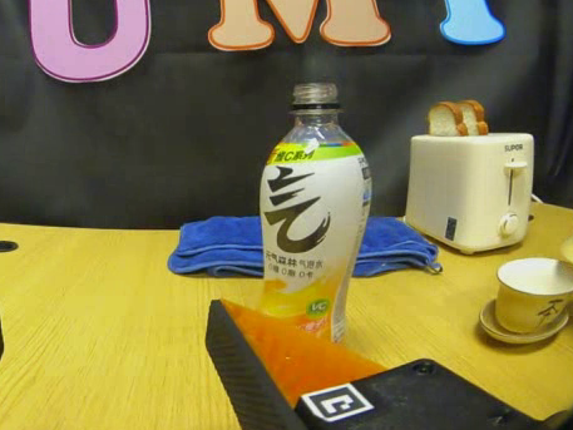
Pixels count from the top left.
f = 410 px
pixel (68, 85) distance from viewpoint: 64.1 cm
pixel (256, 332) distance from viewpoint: 13.6 cm
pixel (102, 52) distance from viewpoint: 64.0 cm
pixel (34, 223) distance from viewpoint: 68.3 cm
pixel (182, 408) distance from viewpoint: 22.4 cm
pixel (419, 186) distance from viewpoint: 64.9 cm
